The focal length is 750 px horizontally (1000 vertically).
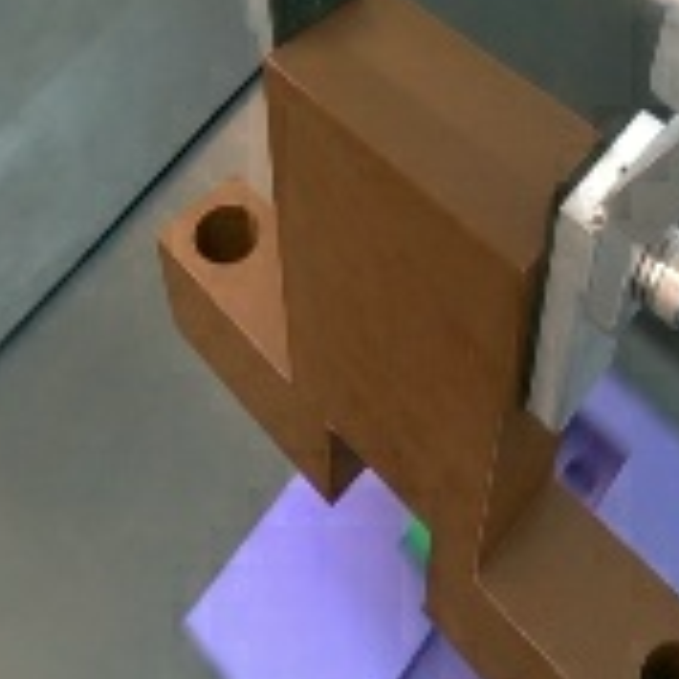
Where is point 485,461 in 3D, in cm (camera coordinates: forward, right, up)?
(13.6, 2.7, -1.7)

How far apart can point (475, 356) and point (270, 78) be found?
54 millimetres

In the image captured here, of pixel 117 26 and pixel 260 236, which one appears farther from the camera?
pixel 117 26

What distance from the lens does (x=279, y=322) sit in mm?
203

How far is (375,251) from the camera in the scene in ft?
0.443

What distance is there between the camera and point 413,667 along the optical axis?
1.240 ft

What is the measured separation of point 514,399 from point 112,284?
0.452m

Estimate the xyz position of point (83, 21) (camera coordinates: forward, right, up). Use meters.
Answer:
(0.543, -0.177, 0.165)

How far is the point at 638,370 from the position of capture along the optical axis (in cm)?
46.3

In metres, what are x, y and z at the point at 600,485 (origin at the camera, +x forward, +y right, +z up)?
(0.406, 0.146, -0.061)

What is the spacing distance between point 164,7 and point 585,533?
1.608ft

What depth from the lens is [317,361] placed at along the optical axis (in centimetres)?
17.1

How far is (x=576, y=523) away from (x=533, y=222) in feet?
0.248

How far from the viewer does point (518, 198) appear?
11.6 centimetres

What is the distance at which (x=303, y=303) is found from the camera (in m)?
0.165

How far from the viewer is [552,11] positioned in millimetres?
431

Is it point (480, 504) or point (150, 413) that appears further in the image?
point (150, 413)

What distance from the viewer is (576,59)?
1.422 feet

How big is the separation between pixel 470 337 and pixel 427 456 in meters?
0.033

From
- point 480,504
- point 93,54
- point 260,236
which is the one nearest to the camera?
point 480,504

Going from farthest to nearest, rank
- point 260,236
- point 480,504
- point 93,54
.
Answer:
point 93,54
point 260,236
point 480,504

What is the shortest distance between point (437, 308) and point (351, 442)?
5.4 centimetres

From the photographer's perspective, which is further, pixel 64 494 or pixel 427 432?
pixel 64 494
